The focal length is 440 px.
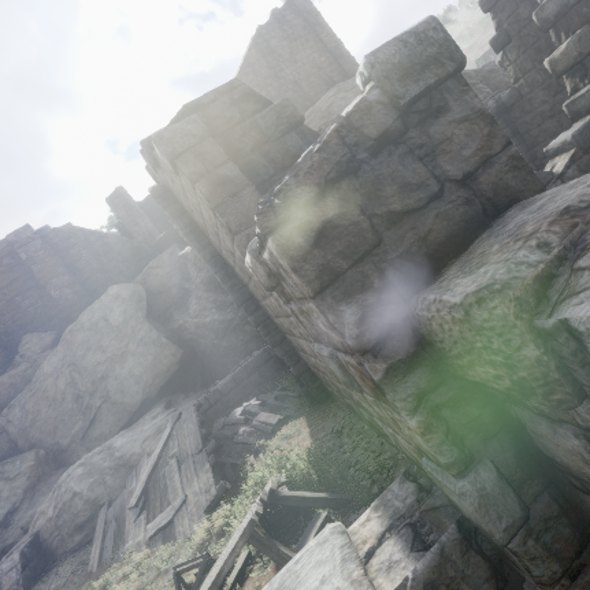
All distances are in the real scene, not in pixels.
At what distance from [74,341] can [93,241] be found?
24.2 feet

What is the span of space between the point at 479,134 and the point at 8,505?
2306cm

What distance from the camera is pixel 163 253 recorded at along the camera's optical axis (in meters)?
23.7

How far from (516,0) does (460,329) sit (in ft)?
40.0

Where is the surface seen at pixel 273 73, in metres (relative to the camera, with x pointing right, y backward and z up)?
(-1.54, -30.77, 16.20)

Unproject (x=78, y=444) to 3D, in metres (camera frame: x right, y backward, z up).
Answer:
(-9.12, -20.46, -6.23)

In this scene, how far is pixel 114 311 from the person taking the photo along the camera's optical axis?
2225cm

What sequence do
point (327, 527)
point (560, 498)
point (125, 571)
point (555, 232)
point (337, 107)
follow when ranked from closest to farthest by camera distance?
point (555, 232) < point (560, 498) < point (327, 527) < point (125, 571) < point (337, 107)

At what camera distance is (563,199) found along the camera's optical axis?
1.45m

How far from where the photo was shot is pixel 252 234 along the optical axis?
19.4 ft

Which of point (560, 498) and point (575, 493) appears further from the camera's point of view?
point (560, 498)

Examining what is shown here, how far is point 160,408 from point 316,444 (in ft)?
37.5

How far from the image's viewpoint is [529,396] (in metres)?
1.38

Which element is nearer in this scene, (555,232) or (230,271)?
(555,232)

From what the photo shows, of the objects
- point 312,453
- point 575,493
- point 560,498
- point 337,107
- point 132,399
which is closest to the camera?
point 575,493

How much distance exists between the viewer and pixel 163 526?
9.97 m

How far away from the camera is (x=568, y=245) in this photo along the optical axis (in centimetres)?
125

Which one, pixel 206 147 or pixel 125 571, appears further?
pixel 125 571

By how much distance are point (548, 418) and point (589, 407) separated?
32 cm

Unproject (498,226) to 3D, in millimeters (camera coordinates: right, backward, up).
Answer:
(882, -1792, 299)

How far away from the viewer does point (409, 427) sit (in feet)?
6.75

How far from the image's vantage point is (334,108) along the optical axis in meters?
26.1

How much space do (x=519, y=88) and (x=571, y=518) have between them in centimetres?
1274
